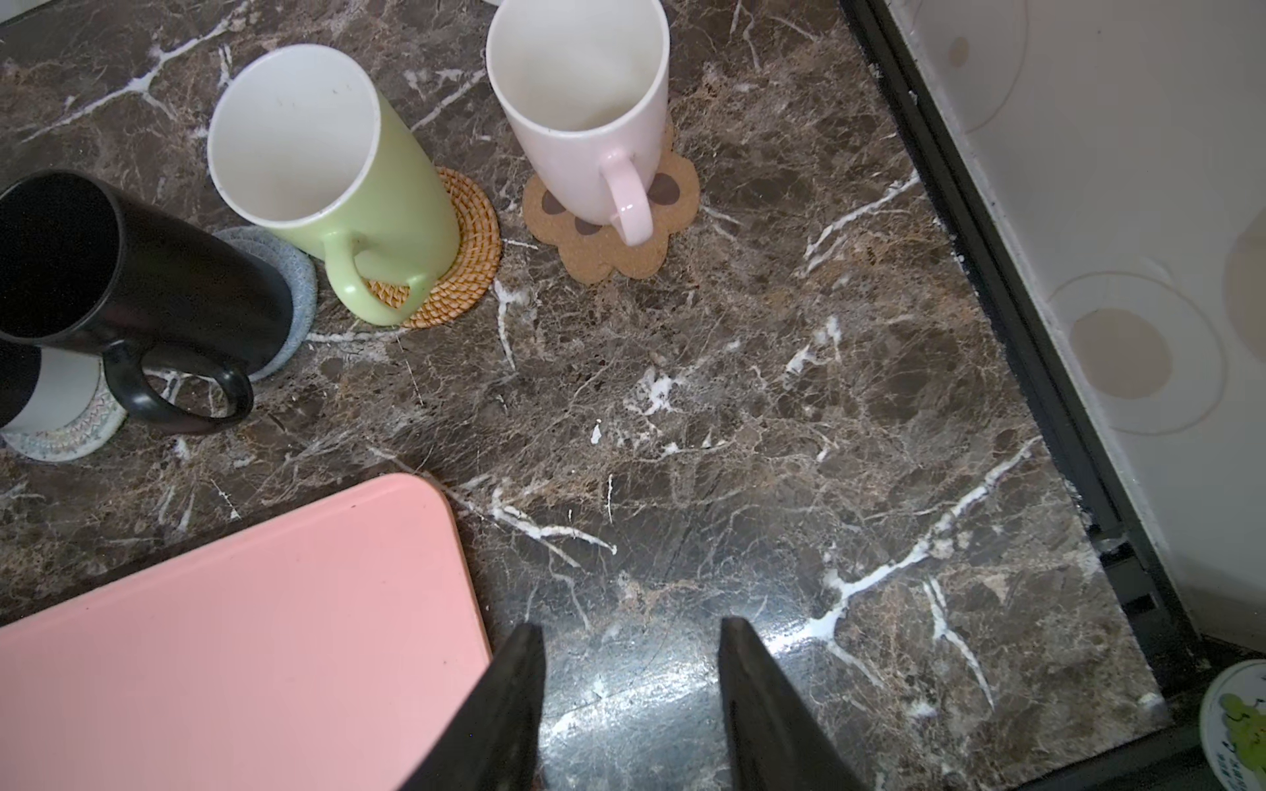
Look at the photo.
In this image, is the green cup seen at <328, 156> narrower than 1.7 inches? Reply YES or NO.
NO
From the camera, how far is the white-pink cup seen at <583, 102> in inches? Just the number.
10.1
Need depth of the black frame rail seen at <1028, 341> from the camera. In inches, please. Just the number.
11.5
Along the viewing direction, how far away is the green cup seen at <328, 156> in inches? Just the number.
9.7
